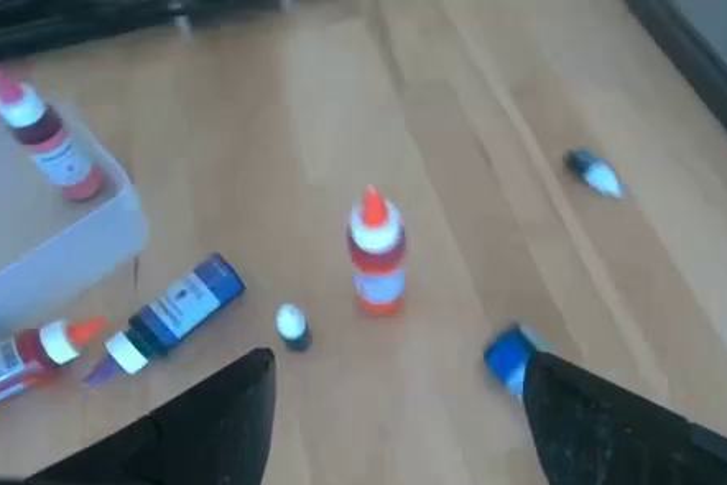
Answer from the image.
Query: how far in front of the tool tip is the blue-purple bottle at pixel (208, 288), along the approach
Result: Around 24.2 centimetres.
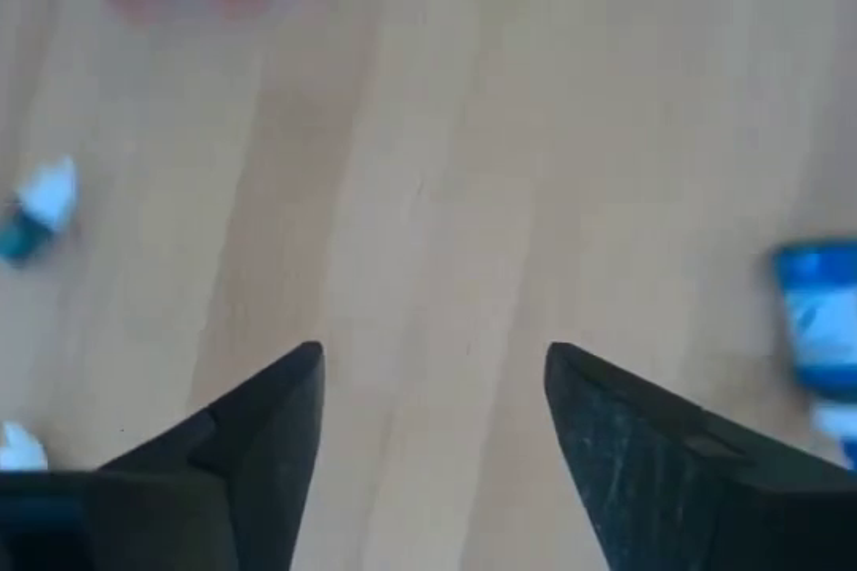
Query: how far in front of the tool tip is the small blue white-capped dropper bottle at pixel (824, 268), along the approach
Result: Around 13.0 centimetres.
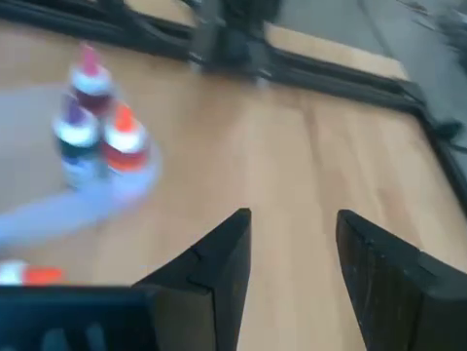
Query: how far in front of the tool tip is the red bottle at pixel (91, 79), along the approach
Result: Around 19.5 centimetres.
